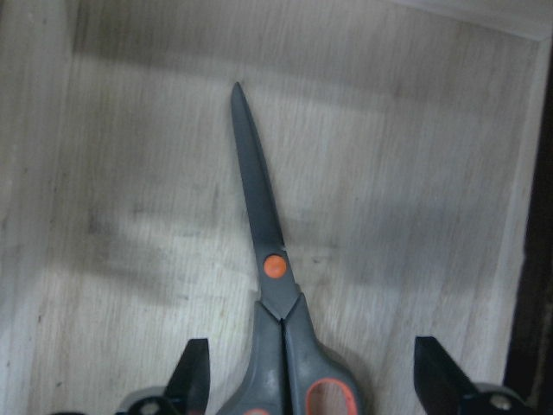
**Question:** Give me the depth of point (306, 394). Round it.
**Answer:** 7 inches

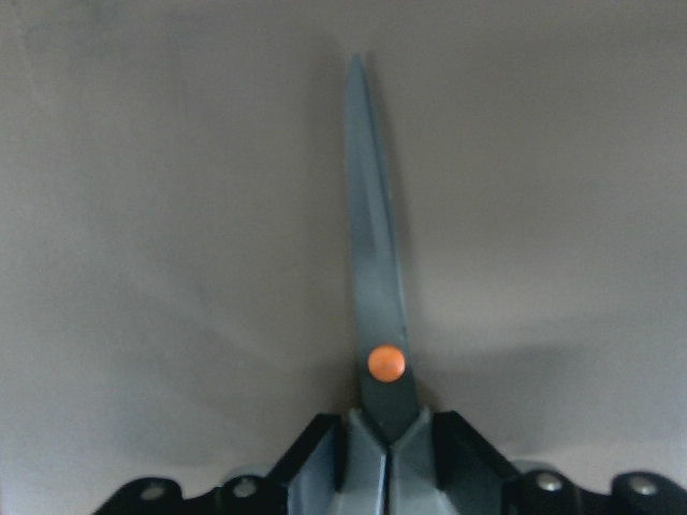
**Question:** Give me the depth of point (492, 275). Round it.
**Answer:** 6 inches

